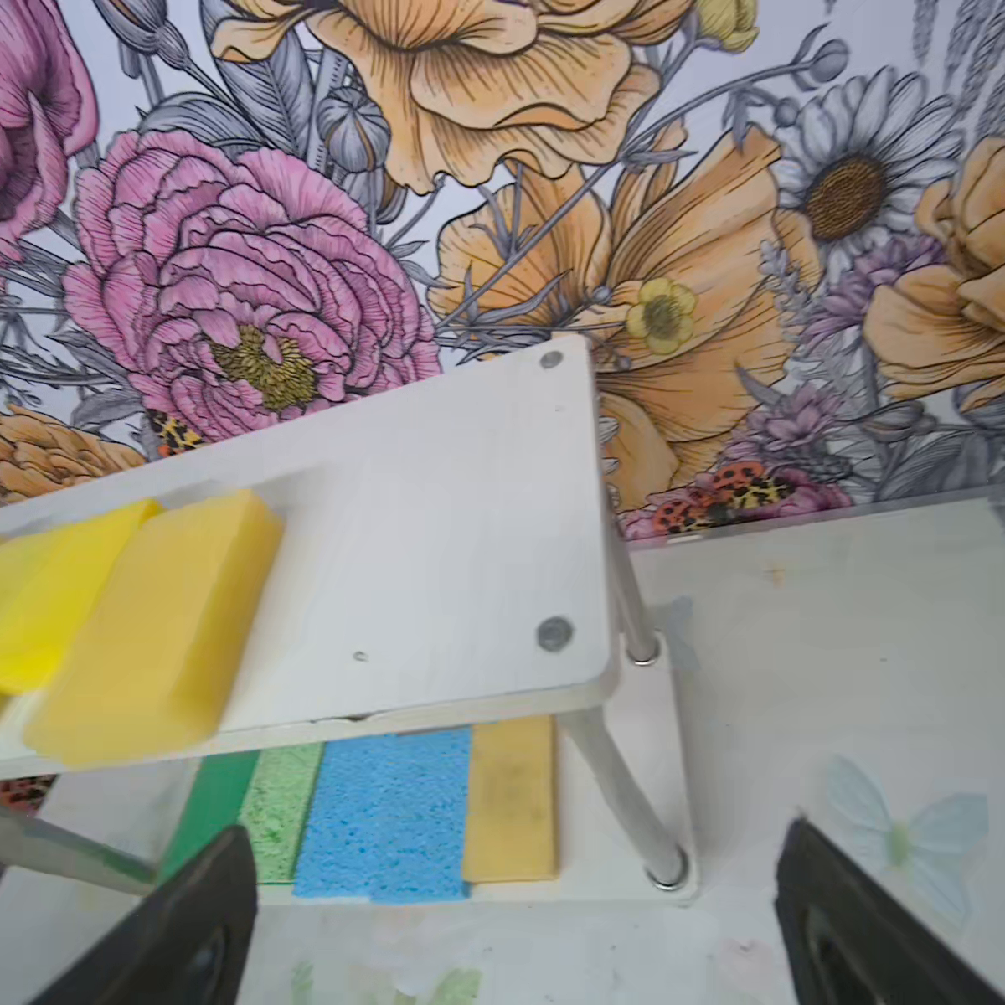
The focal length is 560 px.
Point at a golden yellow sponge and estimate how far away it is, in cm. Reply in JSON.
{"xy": [512, 842], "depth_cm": 41.3}
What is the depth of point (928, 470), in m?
0.569
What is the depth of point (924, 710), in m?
0.454
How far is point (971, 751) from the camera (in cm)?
42.8
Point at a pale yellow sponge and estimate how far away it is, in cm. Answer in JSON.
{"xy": [137, 693], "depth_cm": 20.9}
